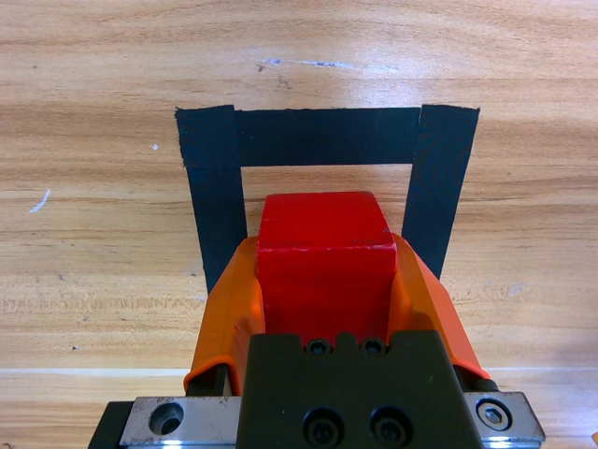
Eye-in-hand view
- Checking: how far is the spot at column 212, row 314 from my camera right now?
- ~10.2 centimeters
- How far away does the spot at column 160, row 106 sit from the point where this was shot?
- ~12.3 centimeters
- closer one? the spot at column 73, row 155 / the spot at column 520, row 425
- the spot at column 520, row 425
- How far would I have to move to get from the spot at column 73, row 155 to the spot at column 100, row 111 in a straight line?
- ~2.1 centimeters
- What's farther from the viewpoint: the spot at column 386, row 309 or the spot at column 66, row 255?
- the spot at column 66, row 255
